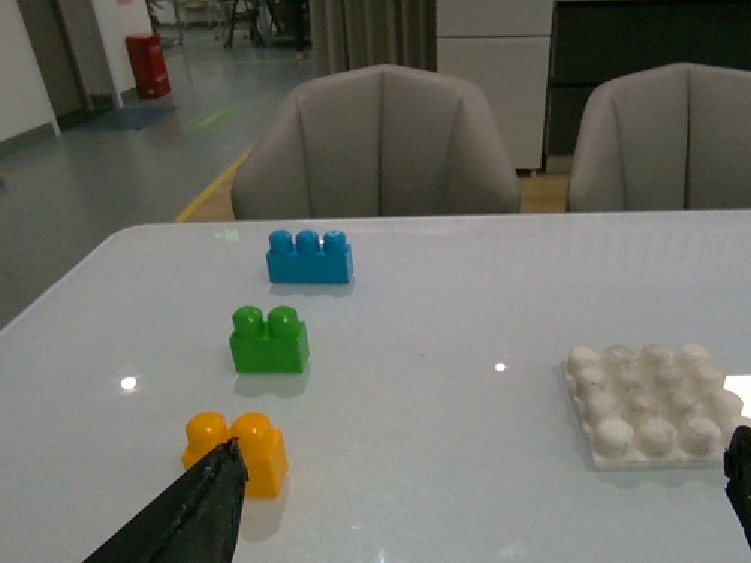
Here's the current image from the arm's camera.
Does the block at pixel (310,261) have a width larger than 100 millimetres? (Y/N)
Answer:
N
